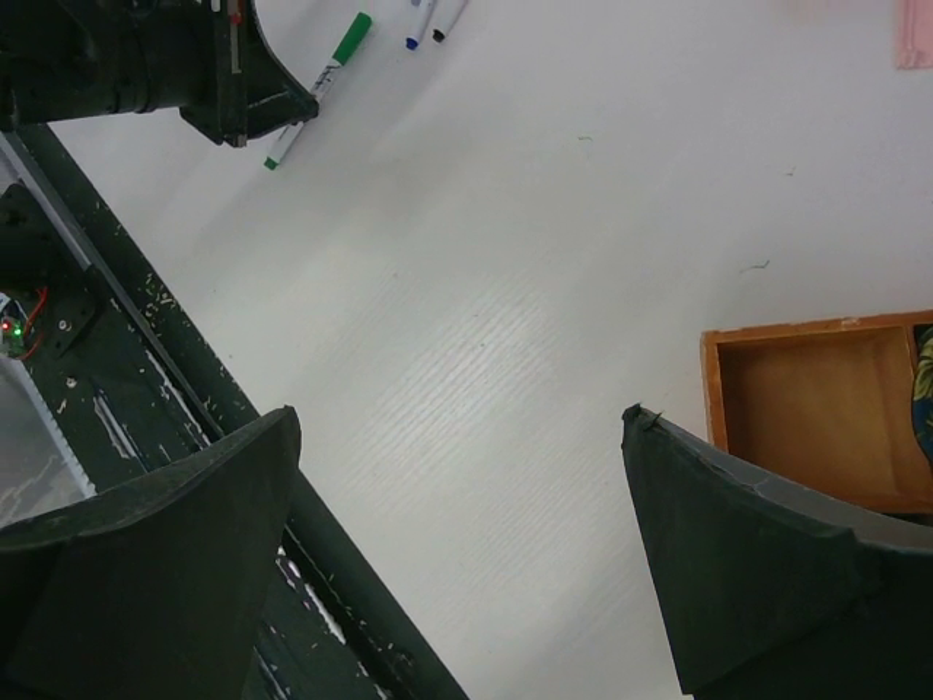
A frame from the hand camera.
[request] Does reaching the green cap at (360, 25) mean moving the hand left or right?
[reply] The answer is left.
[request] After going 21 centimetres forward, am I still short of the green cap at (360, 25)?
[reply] Yep.
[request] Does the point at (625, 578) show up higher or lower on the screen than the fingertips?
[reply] In the photo, the point at (625, 578) appears lower than the fingertips.
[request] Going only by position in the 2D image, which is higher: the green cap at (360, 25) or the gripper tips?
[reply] In the 2D image, the green cap at (360, 25) appears higher than the gripper tips.
